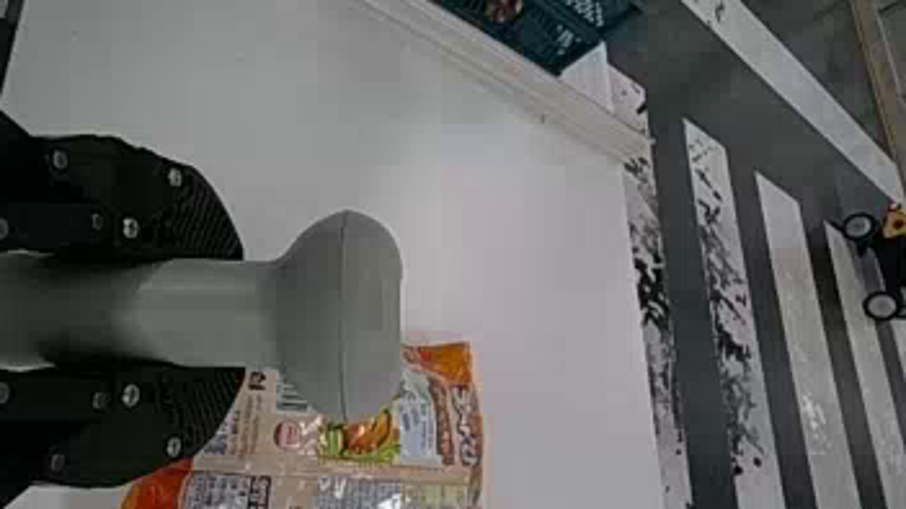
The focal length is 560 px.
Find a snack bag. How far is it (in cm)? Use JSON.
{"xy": [308, 497], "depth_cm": 28.5}
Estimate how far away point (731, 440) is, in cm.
221.0
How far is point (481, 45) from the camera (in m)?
0.53
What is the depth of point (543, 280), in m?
0.55
